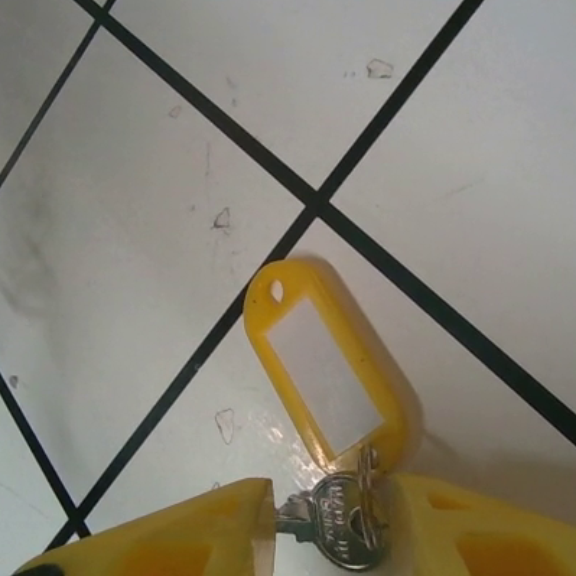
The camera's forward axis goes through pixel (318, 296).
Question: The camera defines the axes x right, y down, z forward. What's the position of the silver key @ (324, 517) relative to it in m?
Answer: (0.001, 0.043, 0.109)

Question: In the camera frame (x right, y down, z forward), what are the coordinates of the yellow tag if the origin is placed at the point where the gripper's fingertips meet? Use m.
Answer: (-0.001, -0.021, 0.020)

